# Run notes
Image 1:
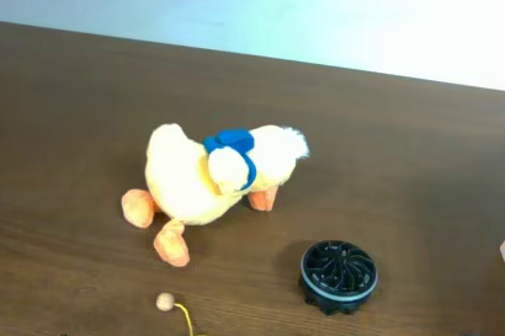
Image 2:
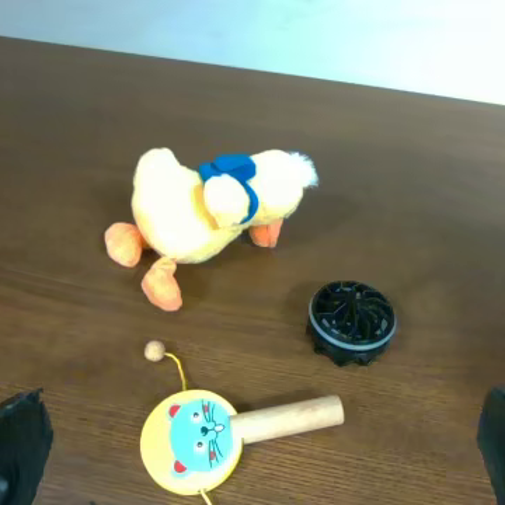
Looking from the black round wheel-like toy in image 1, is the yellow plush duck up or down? up
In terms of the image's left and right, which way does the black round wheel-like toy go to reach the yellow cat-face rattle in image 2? left
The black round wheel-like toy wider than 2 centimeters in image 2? yes
